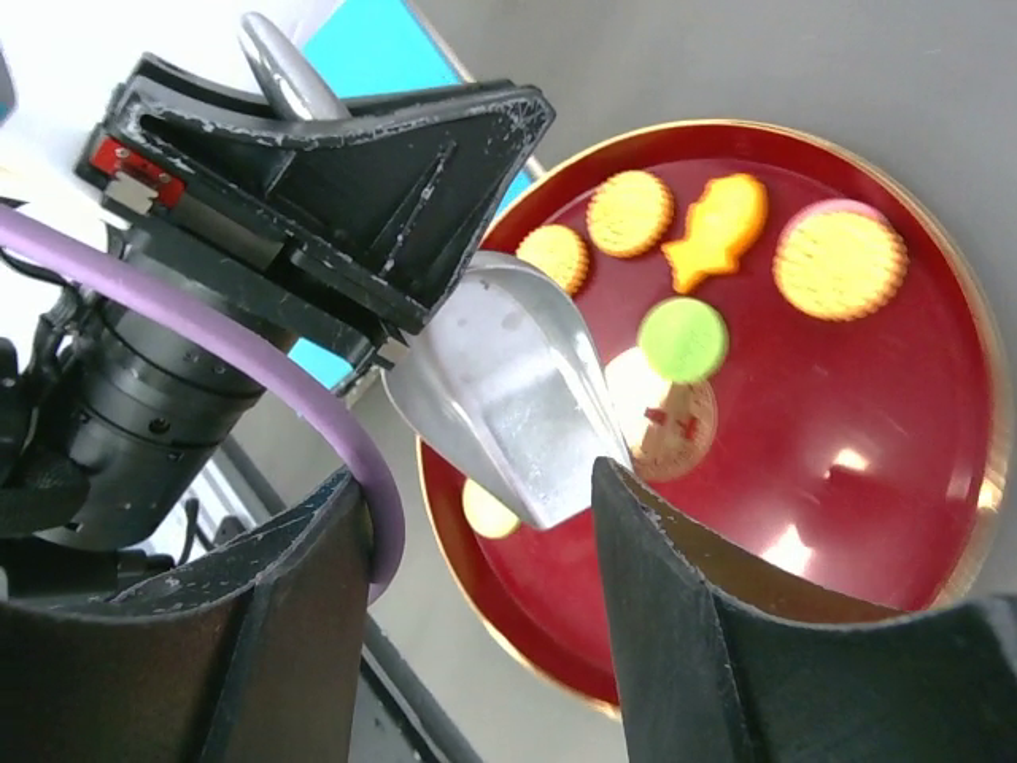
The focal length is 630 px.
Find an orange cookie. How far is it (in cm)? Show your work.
Location: (630, 213)
Opposite edges: (597, 245), (661, 181)
Apparent size = sqrt((661 - 597)**2 + (245 - 181)**2) = 91 px
Real size ~ 4.7 cm
Depth = focal length * real size / apparent size = 630 * 4.7 / 91 = 32.5 cm
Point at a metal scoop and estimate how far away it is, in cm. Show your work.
Location: (499, 385)
Opposite edges: (463, 473), (582, 322)
Apparent size = sqrt((582 - 463)**2 + (473 - 322)**2) = 192 px
Real size ~ 7.7 cm
Depth = focal length * real size / apparent size = 630 * 7.7 / 192 = 25.3 cm
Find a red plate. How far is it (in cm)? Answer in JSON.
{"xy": [852, 468], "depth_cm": 26.9}
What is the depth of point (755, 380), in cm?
29.7
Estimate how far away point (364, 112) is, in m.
0.181
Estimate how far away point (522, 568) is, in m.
0.363
